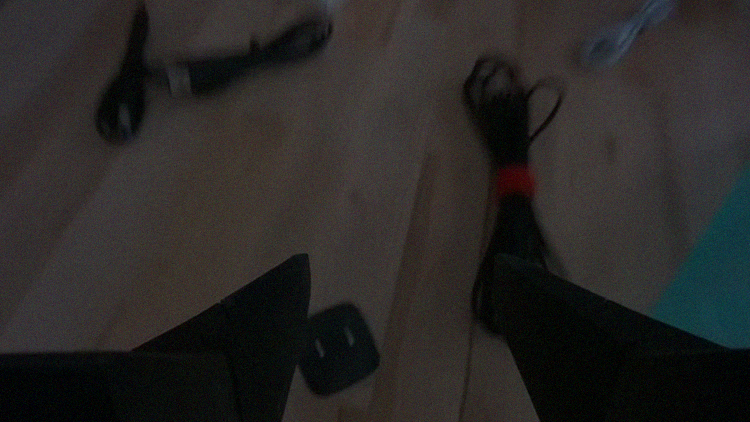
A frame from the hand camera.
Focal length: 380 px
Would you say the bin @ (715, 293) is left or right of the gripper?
Right.
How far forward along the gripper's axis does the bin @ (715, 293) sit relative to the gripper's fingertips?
About 9.6 centimeters.
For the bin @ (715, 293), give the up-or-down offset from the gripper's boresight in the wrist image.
Down 6.9 centimeters.
